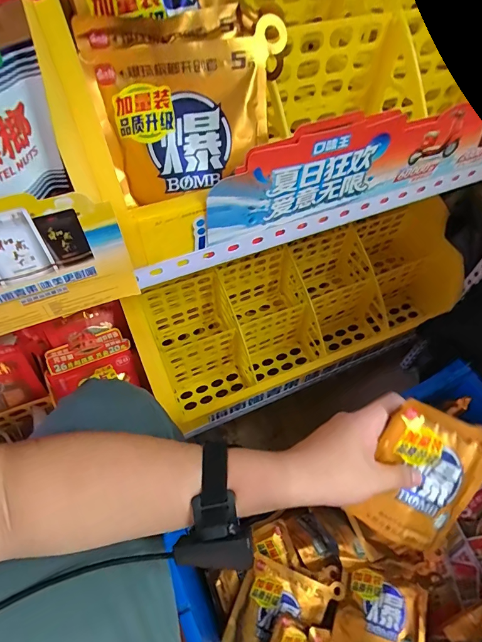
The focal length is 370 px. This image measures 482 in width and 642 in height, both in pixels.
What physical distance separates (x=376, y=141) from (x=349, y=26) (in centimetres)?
13.5

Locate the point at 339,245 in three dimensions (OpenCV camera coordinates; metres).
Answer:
(0.210, -0.161, 0.788)

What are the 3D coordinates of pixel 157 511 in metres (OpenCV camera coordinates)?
(-0.069, 0.158, 0.306)

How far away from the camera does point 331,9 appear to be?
0.42 m

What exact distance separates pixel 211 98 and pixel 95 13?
106mm

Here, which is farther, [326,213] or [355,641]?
[355,641]

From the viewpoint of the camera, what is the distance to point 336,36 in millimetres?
355

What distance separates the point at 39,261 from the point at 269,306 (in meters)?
0.60

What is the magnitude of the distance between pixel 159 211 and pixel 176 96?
0.279 ft

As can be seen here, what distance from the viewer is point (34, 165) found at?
0.24 m

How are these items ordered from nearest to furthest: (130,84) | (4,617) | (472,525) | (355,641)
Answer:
1. (130,84)
2. (4,617)
3. (355,641)
4. (472,525)

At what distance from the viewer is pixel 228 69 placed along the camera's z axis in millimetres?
271

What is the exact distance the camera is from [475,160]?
40.6 centimetres

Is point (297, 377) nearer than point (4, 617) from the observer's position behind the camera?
No

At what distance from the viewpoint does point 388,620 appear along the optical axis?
54.4cm

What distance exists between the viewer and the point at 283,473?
320 mm

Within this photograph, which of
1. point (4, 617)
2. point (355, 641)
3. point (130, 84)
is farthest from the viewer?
point (355, 641)

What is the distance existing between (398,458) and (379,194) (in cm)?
26.5

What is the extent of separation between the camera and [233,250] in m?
0.35

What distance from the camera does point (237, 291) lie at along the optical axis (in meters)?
0.77

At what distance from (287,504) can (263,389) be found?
38.1 centimetres

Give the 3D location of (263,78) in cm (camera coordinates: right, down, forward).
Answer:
(1.7, -18.5, 28.3)

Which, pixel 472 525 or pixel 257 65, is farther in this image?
pixel 472 525
